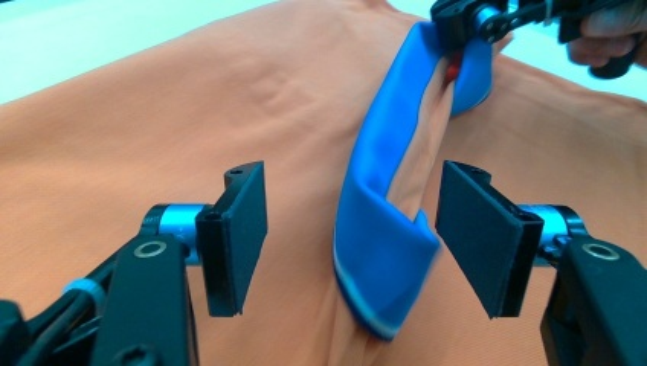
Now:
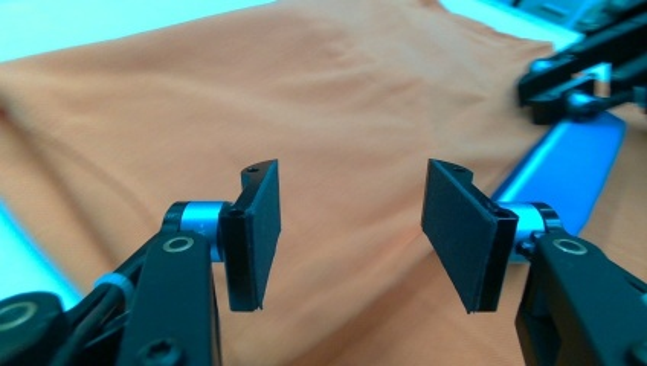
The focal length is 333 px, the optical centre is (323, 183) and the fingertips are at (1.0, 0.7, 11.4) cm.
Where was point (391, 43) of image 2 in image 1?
[332, 69]
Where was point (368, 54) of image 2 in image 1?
[305, 89]
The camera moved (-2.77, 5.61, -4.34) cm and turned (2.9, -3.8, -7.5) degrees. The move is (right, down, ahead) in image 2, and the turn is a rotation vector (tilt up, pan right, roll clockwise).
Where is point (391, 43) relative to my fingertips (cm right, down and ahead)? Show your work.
In image 1: (332, 69)
Lens distortion: small
With the camera's turn undone = (332, 69) rotated by (-2.9, 3.8, 7.5) degrees = (367, 90)
Parallax in y = 90 - 43 = 47 px
Pixels from centre = 90 - 183 = -93 px
Depth = (focal length * move down - pixels from centre * move ahead) / parallax = (333 * 5.61 - (-93) * (-4.34)) / 47 = (1868.13 - 403.62) / 47 = 1464.51 / 47 = 31.2 cm
Right of the camera = (x - centre x) * depth / focal length = (391 - 323) * 31.2 / 333 = 6.4 cm
Down from the camera = (y - centre y) * depth / focal length = (43 - 183) * 31.2 / 333 = -13.1 cm
Offset = (right, down, depth) - fingertips = (6.4, -13.1, 31.2) - (1.0, 0.7, 11.4) = (5.4, -13.8, 19.8) cm
If I closed now, would that point be between the fingertips? no
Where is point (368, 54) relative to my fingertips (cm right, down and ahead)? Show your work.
In image 1: (305, 89)
Lens distortion: small
With the camera's turn undone = (305, 89) rotated by (-2.9, 3.8, 7.5) degrees = (338, 107)
Parallax in y = 107 - 54 = 53 px
Pixels from centre = 107 - 183 = -76 px
Depth = (focal length * move down - pixels from centre * move ahead) / parallax = (333 * 5.61 - (-76) * (-4.34)) / 53 = (1868.13 - 329.84) / 53 = 1538.29 / 53 = 29.0 cm
Right of the camera = (x - centre x) * depth / focal length = (368 - 323) * 29.0 / 333 = 3.9 cm
Down from the camera = (y - centre y) * depth / focal length = (54 - 183) * 29.0 / 333 = -11.2 cm
Offset = (right, down, depth) - fingertips = (3.9, -11.2, 29.0) - (1.0, 0.7, 11.4) = (2.9, -11.9, 17.6) cm
If I closed now, would that point be between the fingertips? no
